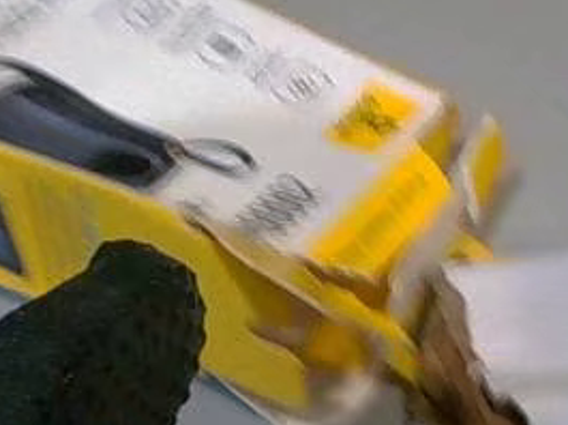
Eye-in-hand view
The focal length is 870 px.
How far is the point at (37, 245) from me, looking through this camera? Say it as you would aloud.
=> eighteen centimetres
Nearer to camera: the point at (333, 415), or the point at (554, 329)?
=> the point at (333, 415)
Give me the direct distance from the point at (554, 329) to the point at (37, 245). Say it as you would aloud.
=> eleven centimetres
